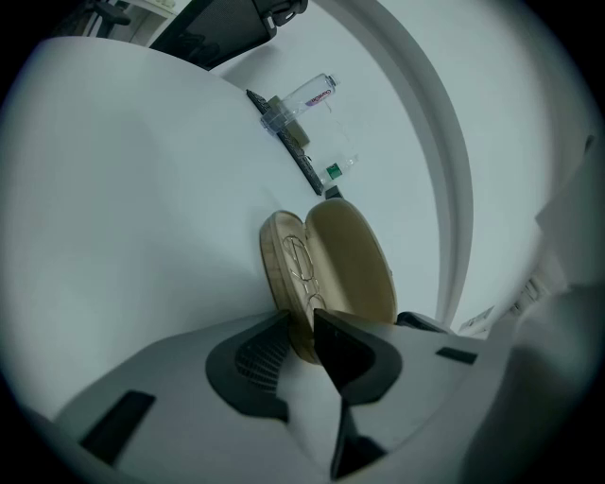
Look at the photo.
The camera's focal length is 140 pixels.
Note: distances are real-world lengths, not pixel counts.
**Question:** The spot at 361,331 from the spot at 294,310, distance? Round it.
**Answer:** About 7cm

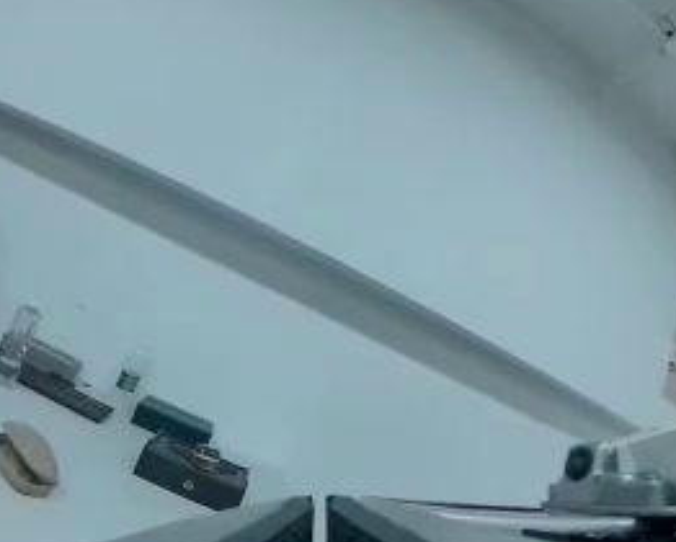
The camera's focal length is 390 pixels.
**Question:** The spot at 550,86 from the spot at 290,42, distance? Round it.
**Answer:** About 119cm

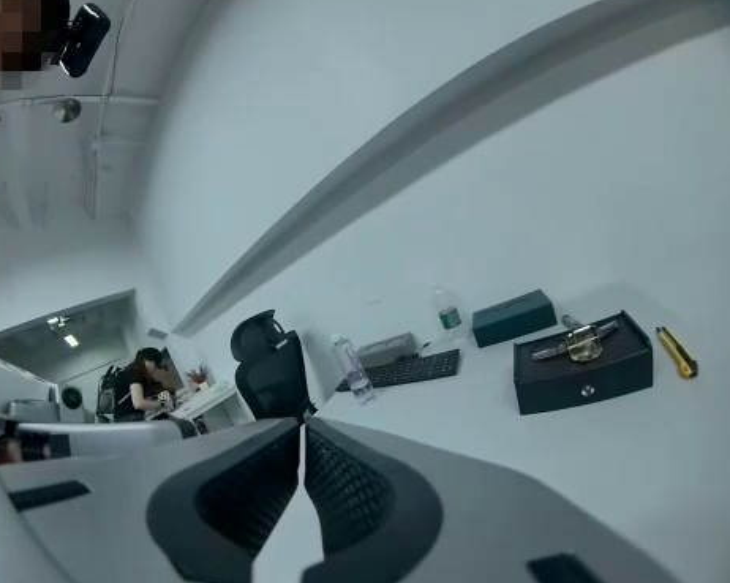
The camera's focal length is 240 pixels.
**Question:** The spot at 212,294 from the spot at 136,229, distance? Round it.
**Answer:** About 169cm

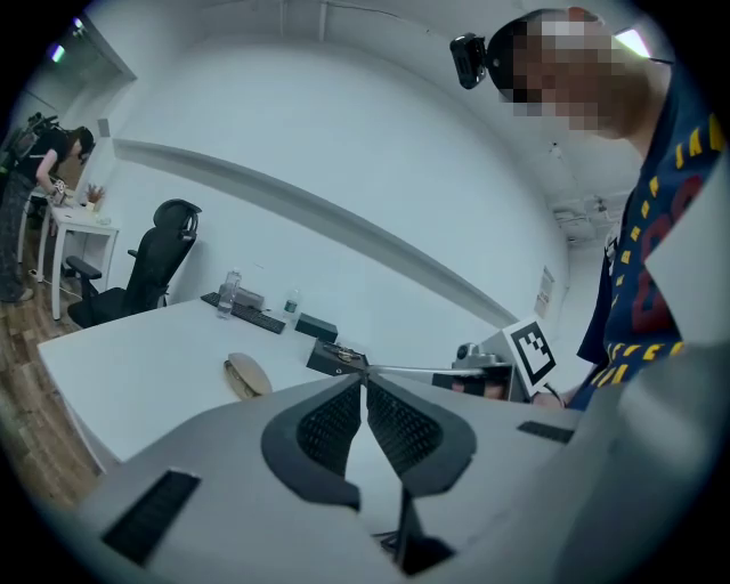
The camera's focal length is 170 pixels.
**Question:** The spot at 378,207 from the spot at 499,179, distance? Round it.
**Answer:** About 124cm

